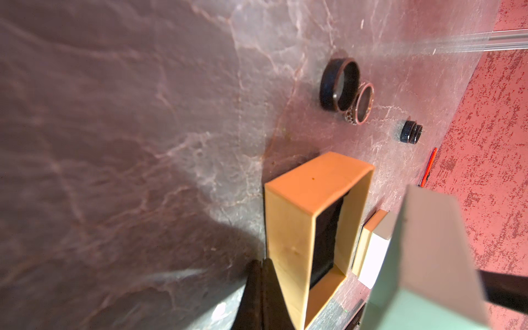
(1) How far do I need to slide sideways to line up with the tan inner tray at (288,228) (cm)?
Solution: 1.1 centimeters to the right
